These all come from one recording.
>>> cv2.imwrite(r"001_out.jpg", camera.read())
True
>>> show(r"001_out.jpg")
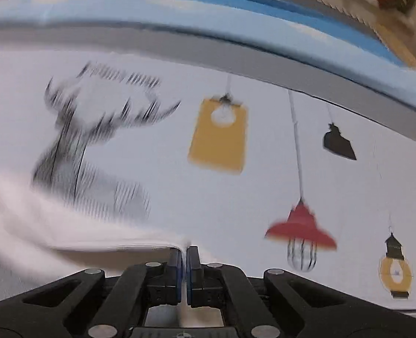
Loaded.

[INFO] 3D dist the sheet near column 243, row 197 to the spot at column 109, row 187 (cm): 13.1
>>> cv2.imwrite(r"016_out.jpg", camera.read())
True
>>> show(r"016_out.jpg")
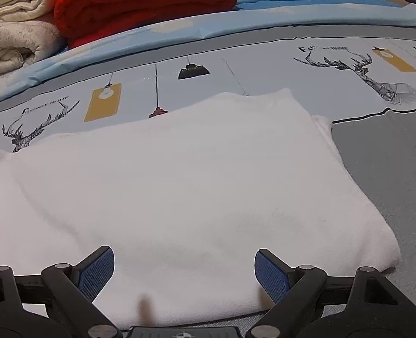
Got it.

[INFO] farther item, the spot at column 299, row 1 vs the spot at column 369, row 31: spot at column 299, row 1
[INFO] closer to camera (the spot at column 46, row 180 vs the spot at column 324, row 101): spot at column 46, row 180
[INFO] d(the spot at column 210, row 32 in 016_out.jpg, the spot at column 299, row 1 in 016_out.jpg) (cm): 49.1
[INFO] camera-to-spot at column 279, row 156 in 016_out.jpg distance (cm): 28.5
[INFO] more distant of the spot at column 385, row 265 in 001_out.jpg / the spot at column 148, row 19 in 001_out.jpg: spot at column 148, row 19 in 001_out.jpg
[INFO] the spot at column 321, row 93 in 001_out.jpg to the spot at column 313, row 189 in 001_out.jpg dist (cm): 21.4
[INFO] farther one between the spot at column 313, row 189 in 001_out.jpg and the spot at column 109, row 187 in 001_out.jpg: spot at column 313, row 189 in 001_out.jpg
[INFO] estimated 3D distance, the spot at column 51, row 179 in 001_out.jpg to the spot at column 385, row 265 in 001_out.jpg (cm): 37.0
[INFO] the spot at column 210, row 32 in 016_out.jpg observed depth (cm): 63.1
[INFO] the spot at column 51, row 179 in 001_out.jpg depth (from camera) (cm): 24.3
